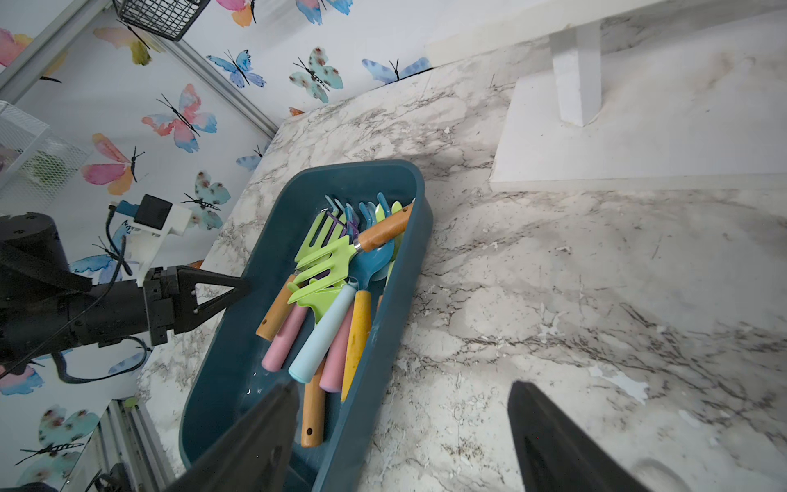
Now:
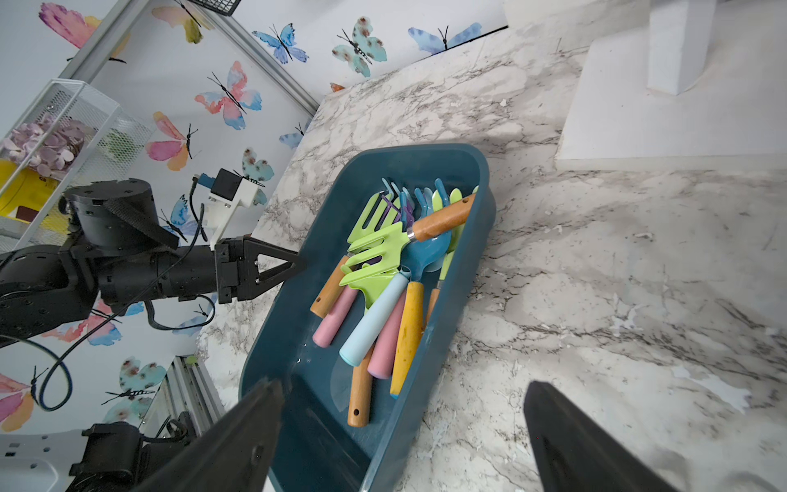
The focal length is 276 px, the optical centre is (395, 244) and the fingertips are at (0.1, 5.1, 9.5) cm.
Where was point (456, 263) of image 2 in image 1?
[397, 270]
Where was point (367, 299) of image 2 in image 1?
[317, 314]
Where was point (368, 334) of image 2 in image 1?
[318, 348]
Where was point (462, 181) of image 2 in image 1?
[403, 195]
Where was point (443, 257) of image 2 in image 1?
[388, 265]
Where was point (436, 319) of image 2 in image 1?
[379, 320]
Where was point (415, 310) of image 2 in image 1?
[363, 318]
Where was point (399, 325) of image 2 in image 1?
[348, 335]
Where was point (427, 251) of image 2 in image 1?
[373, 261]
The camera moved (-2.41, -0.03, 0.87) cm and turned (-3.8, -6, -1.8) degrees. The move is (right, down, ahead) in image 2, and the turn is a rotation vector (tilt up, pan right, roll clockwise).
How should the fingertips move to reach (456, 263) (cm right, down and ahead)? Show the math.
In image 1: (397, 270)
Lens distortion: small
Without the rotation = (397, 270) rotated by (3.8, 6, 1.8) degrees = (425, 252)
Disparity in x = 425 - 456 = -31 px
Pixels from centre = 425 - 395 = 30 px
Depth = (focal length · move right - pixels from centre · move ahead) / disparity = (276 · (-2.41) - 30 · 0.87) / (-31) = (-665.16 - 26.1) / (-31) = -691.26 / (-31) = 22.3 cm
Right of the camera = (x - centre x) · depth / focal length = (456 - 395) · 22.3 / 276 = 4.9 cm
Down from the camera = (y - centre y) · depth / focal length = (263 - 244) · 22.3 / 276 = 1.5 cm
From the fingertips = (right, down, depth) - fingertips = (4.9, 1.5, 22.3) - (0.1, 5.1, 9.5) = (4.8, -3.6, 12.8) cm
Would closing now pinch that exact spot? no
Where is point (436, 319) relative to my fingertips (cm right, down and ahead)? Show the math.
In image 1: (379, 320)
Lens distortion: small
Without the rotation = (379, 320) rotated by (3.8, 6, 1.8) degrees = (406, 300)
Disparity in x = 406 - 436 = -30 px
Pixels from centre = 406 - 395 = 11 px
Depth = (focal length · move right - pixels from centre · move ahead) / disparity = (276 · (-2.41) - 11 · 0.87) / (-30) = (-665.16 - 9.57) / (-30) = -674.73 / (-30) = 22.5 cm
Right of the camera ≈ 3.4 cm
Down from the camera ≈ 5.7 cm
From the fingertips = (right, down, depth) - fingertips = (3.4, 5.7, 22.5) - (0.1, 5.1, 9.5) = (3.3, 0.6, 13.0) cm
Would closing now pinch that exact spot? no
